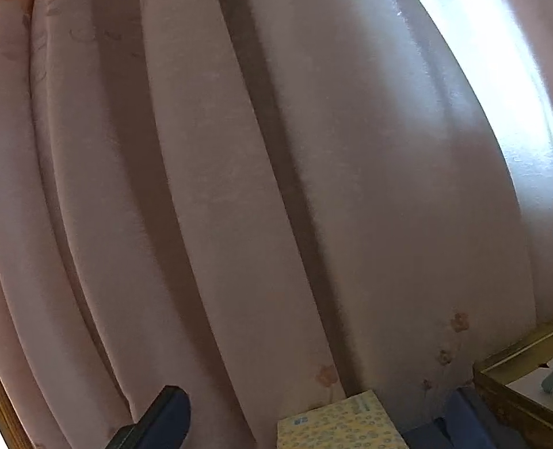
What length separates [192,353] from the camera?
0.281 metres

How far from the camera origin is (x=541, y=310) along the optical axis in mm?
287

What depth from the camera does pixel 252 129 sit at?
0.277 m

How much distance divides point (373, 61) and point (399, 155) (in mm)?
89

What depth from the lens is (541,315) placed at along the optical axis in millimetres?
287

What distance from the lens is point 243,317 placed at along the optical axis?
0.914 ft

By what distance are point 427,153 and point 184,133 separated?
0.202 metres

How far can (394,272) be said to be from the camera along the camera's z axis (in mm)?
284

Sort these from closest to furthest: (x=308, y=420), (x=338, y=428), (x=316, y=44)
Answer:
(x=338, y=428)
(x=308, y=420)
(x=316, y=44)

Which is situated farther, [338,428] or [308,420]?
[308,420]

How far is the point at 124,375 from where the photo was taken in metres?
0.255

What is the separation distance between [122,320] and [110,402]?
0.097 m

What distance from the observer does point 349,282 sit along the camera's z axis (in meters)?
0.286

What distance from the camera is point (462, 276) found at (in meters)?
0.282

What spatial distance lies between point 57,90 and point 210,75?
0.140m

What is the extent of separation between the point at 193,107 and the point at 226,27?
0.082m

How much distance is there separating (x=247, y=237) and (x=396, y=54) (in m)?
0.207

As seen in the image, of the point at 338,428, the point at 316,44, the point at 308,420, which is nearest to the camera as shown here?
the point at 338,428

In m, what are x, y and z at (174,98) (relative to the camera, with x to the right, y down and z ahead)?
(-0.087, -0.109, 0.279)

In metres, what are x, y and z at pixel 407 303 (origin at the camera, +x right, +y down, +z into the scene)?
(0.113, 0.066, 0.285)

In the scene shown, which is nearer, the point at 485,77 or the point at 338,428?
the point at 338,428

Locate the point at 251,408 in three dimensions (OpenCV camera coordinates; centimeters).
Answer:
(-2.5, 16.0, 28.1)

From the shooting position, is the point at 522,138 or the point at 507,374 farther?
the point at 522,138
